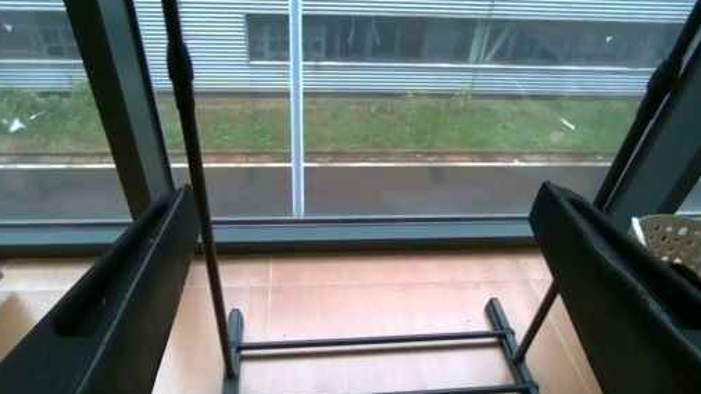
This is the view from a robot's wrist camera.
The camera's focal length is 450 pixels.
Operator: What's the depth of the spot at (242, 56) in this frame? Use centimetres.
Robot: approx. 42.0 cm
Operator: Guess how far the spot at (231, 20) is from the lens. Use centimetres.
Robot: approx. 39.9 cm
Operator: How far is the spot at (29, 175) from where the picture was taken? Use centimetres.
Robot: approx. 47.7 cm
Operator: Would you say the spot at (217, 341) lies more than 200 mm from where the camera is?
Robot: yes
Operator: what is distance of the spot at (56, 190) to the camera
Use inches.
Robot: approx. 19.2 in
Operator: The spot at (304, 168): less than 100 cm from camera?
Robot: yes
